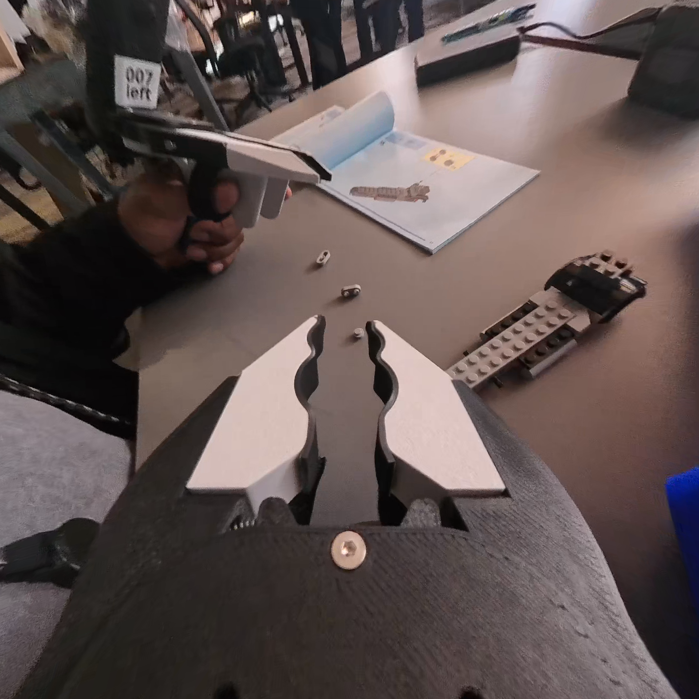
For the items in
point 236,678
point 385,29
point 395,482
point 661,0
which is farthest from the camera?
point 385,29

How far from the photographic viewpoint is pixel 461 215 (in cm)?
25.1

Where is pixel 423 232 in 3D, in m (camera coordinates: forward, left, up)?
(0.252, -0.063, 0.101)

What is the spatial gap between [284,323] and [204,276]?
0.425 ft

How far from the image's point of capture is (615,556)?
0.12 meters

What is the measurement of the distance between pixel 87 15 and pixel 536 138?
14.37 inches

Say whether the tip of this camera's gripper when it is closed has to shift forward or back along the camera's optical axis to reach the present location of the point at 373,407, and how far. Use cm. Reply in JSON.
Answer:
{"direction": "forward", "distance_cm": 2.8}

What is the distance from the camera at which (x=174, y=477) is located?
6.5cm

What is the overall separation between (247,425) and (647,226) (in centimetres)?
28.0

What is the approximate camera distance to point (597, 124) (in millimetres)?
271

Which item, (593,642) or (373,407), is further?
(373,407)

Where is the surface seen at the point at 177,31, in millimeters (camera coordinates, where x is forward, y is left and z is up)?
(1184, 693, 1284)

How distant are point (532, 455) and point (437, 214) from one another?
0.24 metres

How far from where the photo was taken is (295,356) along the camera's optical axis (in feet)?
0.34

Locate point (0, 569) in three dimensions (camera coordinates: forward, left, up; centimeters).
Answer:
(13.1, 15.6, -9.8)

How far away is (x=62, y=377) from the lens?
0.23m

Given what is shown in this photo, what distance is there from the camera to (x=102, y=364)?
10.51 inches

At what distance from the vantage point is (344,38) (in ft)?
12.85

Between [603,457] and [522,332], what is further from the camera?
[522,332]

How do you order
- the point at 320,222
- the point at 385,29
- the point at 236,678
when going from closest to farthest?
the point at 236,678, the point at 320,222, the point at 385,29

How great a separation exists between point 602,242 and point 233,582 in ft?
0.89

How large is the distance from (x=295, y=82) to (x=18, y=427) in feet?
15.32

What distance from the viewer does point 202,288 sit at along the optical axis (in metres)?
0.29

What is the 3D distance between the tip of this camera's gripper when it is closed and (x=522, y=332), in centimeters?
10.0

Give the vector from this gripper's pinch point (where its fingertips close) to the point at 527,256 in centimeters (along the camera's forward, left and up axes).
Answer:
(5.9, -13.0, 5.2)

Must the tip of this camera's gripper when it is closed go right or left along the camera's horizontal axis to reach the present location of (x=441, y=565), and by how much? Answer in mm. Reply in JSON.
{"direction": "right", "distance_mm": 17}

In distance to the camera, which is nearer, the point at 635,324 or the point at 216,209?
the point at 635,324
